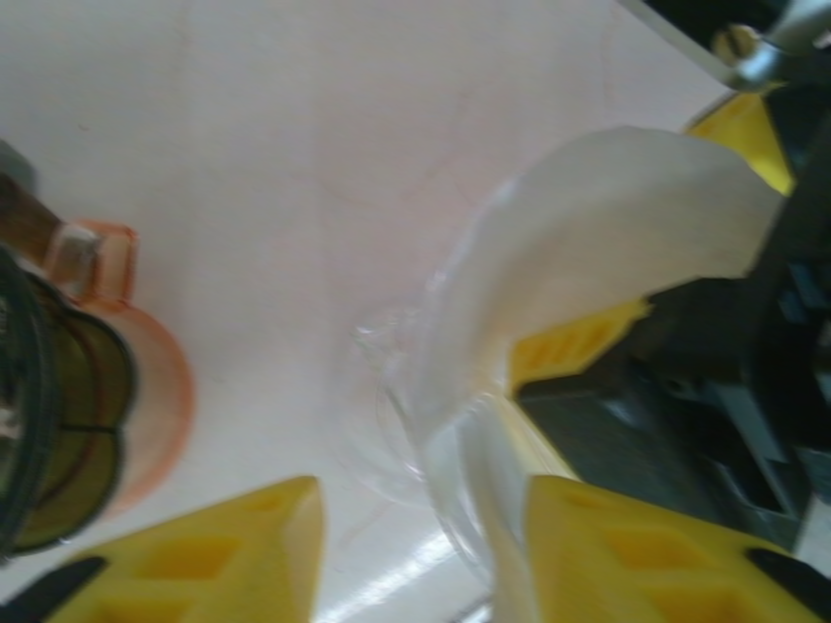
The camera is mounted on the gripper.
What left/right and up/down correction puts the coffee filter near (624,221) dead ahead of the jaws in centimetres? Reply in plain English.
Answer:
Move the gripper 5.2 centimetres right and 3.6 centimetres up.
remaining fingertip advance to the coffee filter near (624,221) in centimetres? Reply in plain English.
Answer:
6.1 centimetres forward.
